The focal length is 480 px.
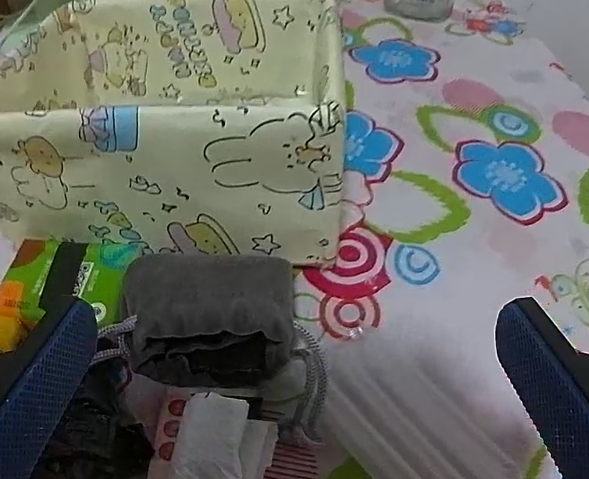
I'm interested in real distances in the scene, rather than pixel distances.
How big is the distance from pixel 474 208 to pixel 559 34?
0.522 m

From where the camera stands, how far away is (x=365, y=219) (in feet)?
0.900

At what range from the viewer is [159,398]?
202 millimetres

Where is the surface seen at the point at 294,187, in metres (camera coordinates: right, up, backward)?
(0.000, 0.022, -0.205)

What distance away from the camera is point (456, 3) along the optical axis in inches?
20.10

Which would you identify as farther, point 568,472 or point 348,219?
point 348,219

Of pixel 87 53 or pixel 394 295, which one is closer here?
pixel 394 295

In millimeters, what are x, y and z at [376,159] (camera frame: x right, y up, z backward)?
(54, 52, -310)

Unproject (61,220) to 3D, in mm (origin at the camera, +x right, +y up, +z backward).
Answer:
(-119, 6, -226)

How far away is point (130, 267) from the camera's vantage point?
217 millimetres

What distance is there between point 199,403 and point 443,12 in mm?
463

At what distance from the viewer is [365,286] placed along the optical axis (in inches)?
9.57

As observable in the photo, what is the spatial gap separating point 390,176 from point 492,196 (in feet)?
0.219

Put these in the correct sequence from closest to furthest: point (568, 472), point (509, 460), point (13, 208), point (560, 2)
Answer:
point (568, 472)
point (509, 460)
point (13, 208)
point (560, 2)

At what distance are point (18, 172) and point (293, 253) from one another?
5.54 inches

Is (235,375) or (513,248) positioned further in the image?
(513,248)

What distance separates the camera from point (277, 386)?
20.7cm

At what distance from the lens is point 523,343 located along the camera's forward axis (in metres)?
0.096

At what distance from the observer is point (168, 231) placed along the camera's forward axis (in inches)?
9.02

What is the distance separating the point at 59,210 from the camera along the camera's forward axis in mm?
221

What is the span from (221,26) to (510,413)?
11.14 inches

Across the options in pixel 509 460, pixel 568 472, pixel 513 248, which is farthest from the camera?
pixel 513 248
